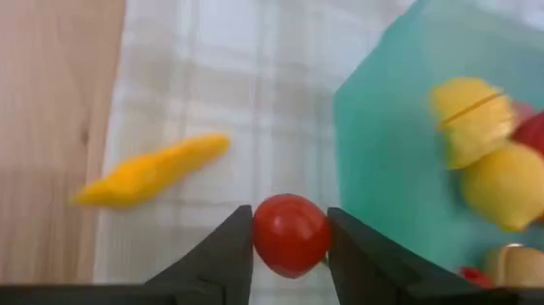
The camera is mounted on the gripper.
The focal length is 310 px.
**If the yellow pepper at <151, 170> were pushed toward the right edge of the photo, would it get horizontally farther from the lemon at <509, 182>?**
no

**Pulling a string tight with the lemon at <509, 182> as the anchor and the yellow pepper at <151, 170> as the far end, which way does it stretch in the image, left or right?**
left

